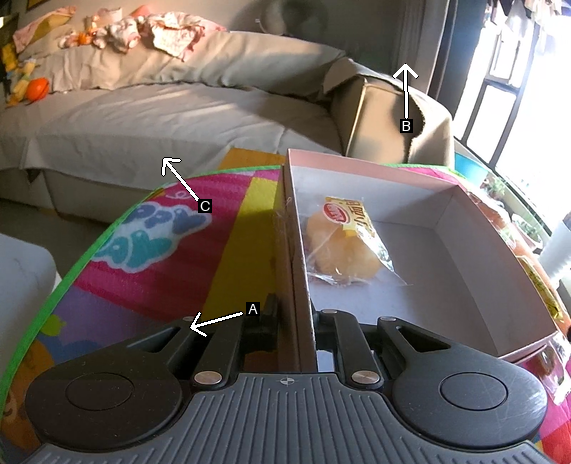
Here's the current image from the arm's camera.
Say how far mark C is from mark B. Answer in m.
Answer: 0.93 meters.
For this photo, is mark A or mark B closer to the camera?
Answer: Mark A.
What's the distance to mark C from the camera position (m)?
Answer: 0.62 meters.
